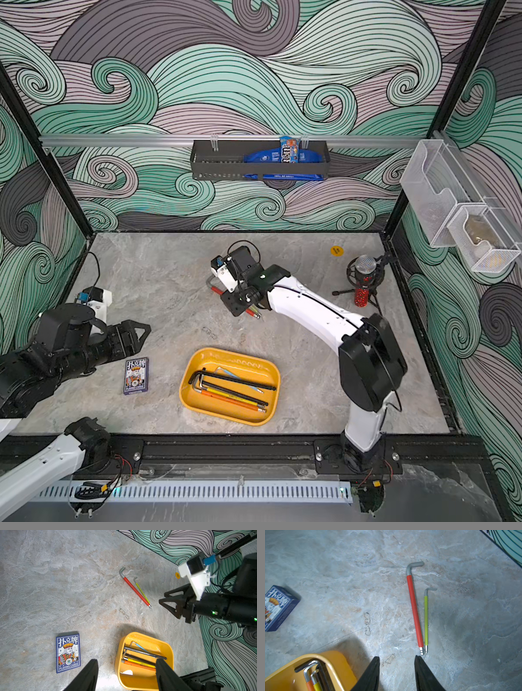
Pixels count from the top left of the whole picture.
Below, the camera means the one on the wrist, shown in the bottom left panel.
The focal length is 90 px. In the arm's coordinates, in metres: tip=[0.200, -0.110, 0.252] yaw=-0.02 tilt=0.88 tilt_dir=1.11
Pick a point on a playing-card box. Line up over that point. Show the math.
Playing-card box: pixel (68, 653)
Where the gripper would land: (93, 648)
Offset right in the image ≈ -0.072 m
Offset up in the image ≈ -0.008 m
Image right, in the arm's axes = (cos(yaw), sin(yaw)) = (cos(-0.02), sin(-0.02)) = (1.000, -0.020)
Image up, in the arm's axes = (-sin(yaw), cos(yaw)) = (0.020, 1.000)
Move = offset right × image right + offset up × image up = -0.072 × (1.000, -0.020) + (-0.008) × (0.020, 1.000) = (-0.072, -0.007) m
Goal = tip + move = (0.200, -0.110) + (-0.072, -0.007) = (0.128, -0.117) m
Distance to move = √((-0.072)² + (-0.007)²) = 0.072 m
Already lined up (within 0.02 m)? 0.072 ≥ 0.02, so no
